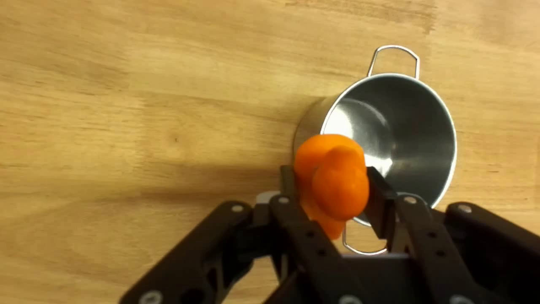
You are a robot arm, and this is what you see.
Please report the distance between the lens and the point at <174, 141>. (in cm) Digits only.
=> 22.7
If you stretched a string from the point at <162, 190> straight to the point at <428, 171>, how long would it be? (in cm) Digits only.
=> 19.1
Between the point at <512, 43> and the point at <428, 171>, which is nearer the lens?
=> point at <428, 171>
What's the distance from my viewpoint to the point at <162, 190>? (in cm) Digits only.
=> 22.6
